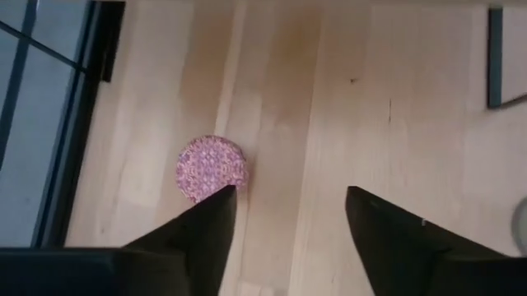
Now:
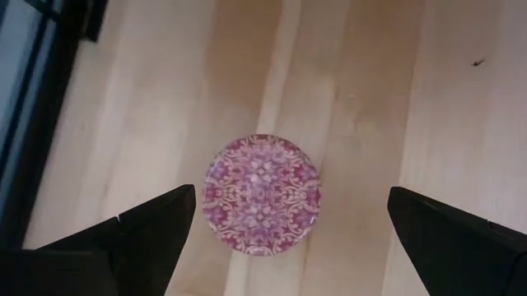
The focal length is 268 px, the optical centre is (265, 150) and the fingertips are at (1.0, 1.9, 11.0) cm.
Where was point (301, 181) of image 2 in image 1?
[231, 161]
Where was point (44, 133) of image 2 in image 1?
[80, 144]
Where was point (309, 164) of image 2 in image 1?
[235, 151]
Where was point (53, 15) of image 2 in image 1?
[83, 69]
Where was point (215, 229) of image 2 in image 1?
[183, 192]
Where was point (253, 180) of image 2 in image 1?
[204, 162]
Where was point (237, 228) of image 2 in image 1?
[196, 191]
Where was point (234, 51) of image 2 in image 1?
[197, 82]
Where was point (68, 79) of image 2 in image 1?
[93, 108]
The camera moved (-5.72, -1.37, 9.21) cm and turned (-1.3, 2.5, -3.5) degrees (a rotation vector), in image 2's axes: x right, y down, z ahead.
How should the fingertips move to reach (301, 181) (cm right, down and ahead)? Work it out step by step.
In image 1: (231, 161)
Lens distortion: small
Corrected for the turn = (231, 161) rotated by (1.3, -2.5, 3.5) degrees = (219, 153)
Parallax in x = 219 − 301 = -82 px
Pixels from centre = 219 − 265 = -46 px
Depth = (focal length × move right − pixels from centre × move ahead) / parallax = (268 × (-5.72) − (-46) × 9.21) / (-82) = (-1532.96 − (-423.66)) / (-82) = -1109.3 / (-82) = 13.5 cm
Right of the camera = (x − centre x) × depth / focal length = (301 − 265) × 13.5 / 268 = 1.8 cm
Down from the camera = (y − centre y) × depth / focal length = (181 − 150) × 13.5 / 268 = 1.6 cm
From the fingertips = (right, down, depth) − fingertips = (1.8, 1.6, 13.5) − (1.0, 1.9, 11.0) = (0.8, -0.3, 2.5) cm
Between the fingers? no
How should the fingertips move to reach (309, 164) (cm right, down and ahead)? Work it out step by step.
In image 1: (235, 151)
Lens distortion: small
Corrected for the turn = (235, 151) rotated by (1.3, -2.5, 3.5) degrees = (223, 143)
Parallax in x = 223 − 309 = -86 px
Pixels from centre = 223 − 265 = -42 px
Depth = (focal length × move right − pixels from centre × move ahead) / parallax = (268 × (-5.72) − (-42) × 9.21) / (-86) = (-1532.96 − (-386.82)) / (-86) = -1146.14 / (-86) = 13.3 cm
Right of the camera = (x − centre x) × depth / focal length = (309 − 265) × 13.3 / 268 = 2.2 cm
Down from the camera = (y − centre y) × depth / focal length = (164 − 150) × 13.3 / 268 = 0.7 cm
From the fingertips = (right, down, depth) − fingertips = (2.2, 0.7, 13.3) − (1.0, 1.9, 11.0) = (1.2, -1.2, 2.3) cm
Between the fingers? no
